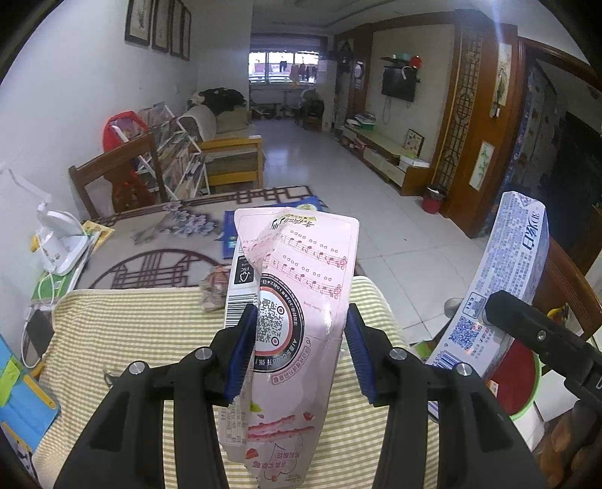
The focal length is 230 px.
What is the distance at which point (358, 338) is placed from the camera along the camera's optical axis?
91 millimetres

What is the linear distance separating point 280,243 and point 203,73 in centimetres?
375.1

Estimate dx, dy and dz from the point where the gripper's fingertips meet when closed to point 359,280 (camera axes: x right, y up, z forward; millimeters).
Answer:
(116, -18, 316)

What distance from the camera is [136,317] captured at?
0.342 m

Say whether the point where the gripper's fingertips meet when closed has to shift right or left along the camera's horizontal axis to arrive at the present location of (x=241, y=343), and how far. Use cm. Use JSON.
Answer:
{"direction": "left", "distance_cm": 2.3}

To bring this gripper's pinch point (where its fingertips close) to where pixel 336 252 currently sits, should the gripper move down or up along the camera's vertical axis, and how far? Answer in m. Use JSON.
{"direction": "up", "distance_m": 0.035}

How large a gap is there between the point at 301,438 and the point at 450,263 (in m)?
1.939

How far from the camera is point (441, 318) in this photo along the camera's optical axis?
1223 mm

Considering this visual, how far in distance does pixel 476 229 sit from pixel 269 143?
318.9cm

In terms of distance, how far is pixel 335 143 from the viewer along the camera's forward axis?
3738 mm

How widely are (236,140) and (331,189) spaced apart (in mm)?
1092

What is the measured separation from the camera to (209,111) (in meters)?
2.396

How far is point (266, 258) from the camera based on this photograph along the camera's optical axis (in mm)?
112

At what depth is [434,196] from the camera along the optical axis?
2022mm

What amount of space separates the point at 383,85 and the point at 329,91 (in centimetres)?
179.0

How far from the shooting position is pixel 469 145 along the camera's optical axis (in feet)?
5.223

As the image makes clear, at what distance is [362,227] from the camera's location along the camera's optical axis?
6.135 ft

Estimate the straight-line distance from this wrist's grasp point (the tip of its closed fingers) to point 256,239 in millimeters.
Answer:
50

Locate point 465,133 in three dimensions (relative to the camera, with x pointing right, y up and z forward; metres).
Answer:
(1.581, 1.156, 1.585)

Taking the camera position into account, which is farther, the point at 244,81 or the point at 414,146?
the point at 244,81

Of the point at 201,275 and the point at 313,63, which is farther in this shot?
the point at 313,63

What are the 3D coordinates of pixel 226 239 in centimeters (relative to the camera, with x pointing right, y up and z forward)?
(-17.1, 3.3, 50.8)

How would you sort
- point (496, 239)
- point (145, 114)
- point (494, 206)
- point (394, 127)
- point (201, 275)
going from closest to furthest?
point (496, 239), point (201, 275), point (145, 114), point (494, 206), point (394, 127)

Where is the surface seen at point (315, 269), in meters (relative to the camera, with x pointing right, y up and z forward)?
(0.007, -0.008, 0.115)

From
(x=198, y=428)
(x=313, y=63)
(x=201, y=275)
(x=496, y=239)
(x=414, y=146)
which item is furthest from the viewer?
(x=313, y=63)

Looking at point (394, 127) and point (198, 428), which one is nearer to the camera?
point (198, 428)

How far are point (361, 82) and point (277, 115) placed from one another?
2298 millimetres
